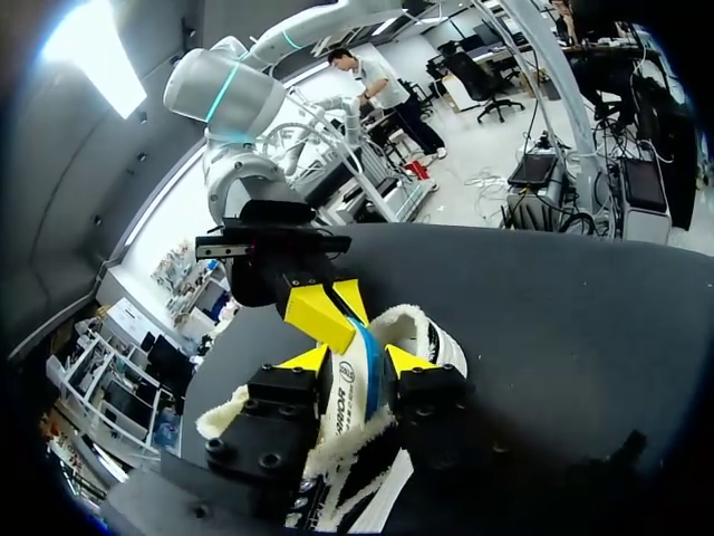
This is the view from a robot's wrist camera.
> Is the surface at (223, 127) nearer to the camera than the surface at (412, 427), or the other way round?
surface at (412, 427)
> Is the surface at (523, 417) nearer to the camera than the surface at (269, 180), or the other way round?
surface at (523, 417)
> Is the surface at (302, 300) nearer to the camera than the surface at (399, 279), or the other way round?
surface at (302, 300)
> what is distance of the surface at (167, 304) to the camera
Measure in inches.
132.2
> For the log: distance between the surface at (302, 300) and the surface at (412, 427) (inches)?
3.3
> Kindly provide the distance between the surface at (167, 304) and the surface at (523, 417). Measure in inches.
197.5
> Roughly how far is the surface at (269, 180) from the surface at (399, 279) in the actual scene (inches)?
6.8
